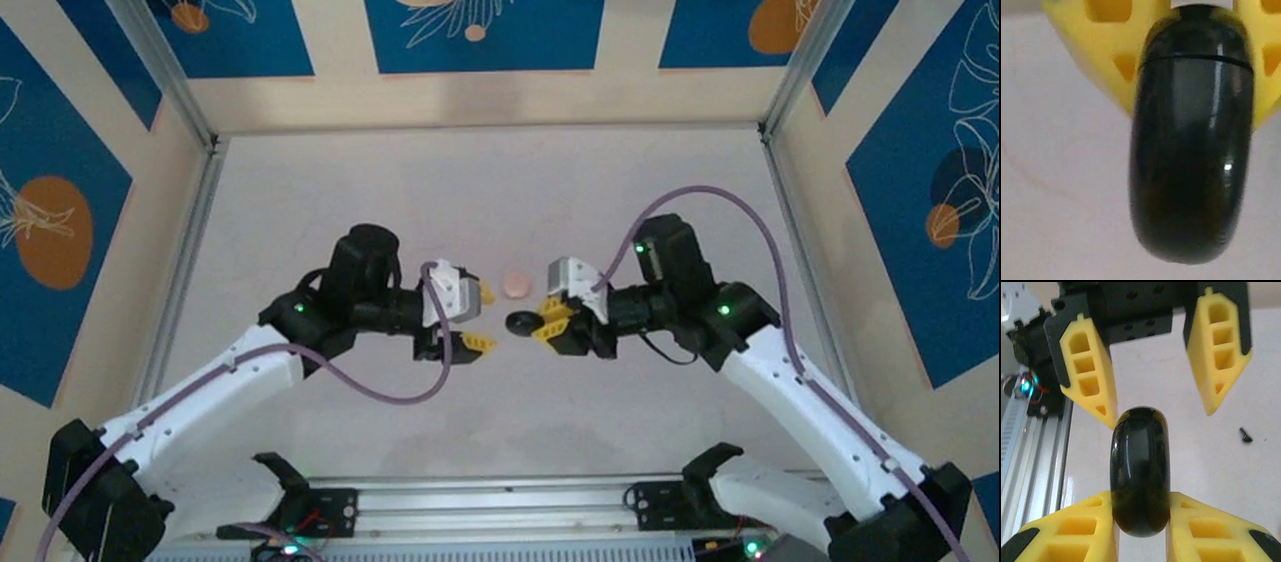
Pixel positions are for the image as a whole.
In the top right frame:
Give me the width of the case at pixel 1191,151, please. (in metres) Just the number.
0.019
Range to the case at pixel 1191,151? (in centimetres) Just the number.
7.6
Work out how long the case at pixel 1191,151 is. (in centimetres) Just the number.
4.5
